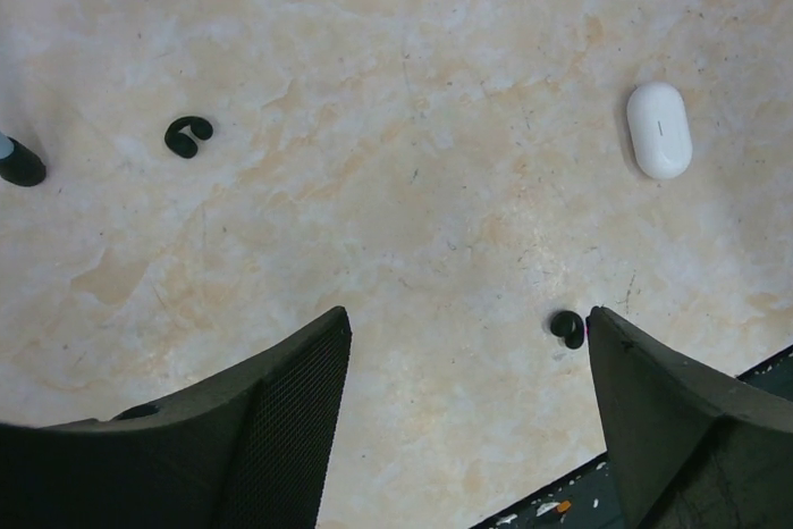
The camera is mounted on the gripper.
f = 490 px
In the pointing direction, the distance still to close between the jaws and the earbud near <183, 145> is 15.0 centimeters.
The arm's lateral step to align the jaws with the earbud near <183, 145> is 16.7 centimeters to the left.
